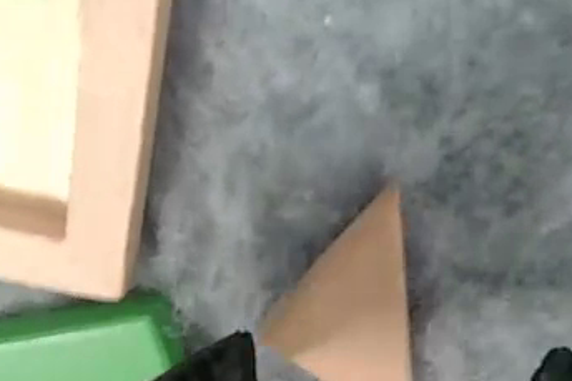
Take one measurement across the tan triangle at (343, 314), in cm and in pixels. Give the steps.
Actual size ≈ 2.3 cm
Edge pixels: (265, 319), (408, 311)
Size in pixels = √((408 − 265)² + (319 − 311)²) = 143 px
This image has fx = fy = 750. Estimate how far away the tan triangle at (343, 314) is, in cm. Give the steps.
Distance = focal length × actual size ÷ size in pixels = 750 × 2.3 ÷ 143 = 12.1 cm
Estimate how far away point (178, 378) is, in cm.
11.1
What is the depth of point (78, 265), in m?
0.119
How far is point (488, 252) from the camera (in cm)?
12.5
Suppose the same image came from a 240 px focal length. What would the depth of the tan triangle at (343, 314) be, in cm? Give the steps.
Distance = focal length × actual size ÷ size in pixels = 240 × 2.3 ÷ 143 = 3.9 cm
